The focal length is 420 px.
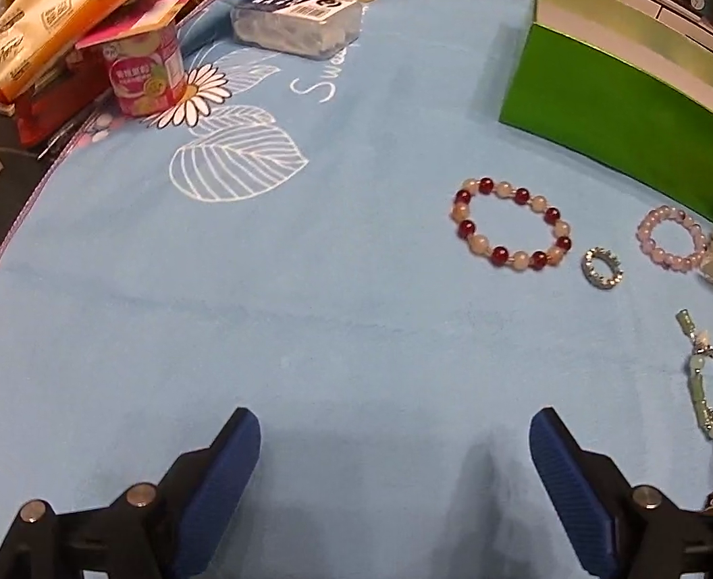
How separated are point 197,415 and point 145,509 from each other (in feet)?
0.227

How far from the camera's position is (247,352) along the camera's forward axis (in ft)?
0.490

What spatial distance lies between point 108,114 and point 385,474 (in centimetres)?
27.0

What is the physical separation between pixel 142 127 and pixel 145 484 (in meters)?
0.218

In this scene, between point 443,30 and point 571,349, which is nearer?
point 571,349

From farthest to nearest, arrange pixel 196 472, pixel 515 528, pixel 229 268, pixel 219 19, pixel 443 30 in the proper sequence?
1. pixel 443 30
2. pixel 219 19
3. pixel 229 268
4. pixel 515 528
5. pixel 196 472

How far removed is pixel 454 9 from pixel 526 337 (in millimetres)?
356

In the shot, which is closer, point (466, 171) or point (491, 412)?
point (491, 412)

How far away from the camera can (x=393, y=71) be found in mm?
257

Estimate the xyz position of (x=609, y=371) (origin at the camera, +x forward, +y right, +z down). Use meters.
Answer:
(0.151, 0.107, 0.035)

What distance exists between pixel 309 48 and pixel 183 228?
0.554 feet

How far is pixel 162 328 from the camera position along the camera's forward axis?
15.2 centimetres

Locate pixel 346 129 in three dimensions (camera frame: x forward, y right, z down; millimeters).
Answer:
(219, -7, -89)

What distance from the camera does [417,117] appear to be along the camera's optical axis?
0.229 meters

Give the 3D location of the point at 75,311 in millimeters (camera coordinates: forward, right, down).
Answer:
(153, -125, 9)

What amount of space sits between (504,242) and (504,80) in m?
0.163

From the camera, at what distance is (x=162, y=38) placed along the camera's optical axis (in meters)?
0.189

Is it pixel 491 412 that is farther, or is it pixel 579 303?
pixel 579 303

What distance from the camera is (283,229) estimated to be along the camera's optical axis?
0.590ft

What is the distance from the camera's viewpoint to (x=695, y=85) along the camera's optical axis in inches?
10.94

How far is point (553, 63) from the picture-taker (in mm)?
186

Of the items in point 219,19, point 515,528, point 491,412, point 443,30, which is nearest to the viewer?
point 515,528

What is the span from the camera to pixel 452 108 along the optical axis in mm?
238
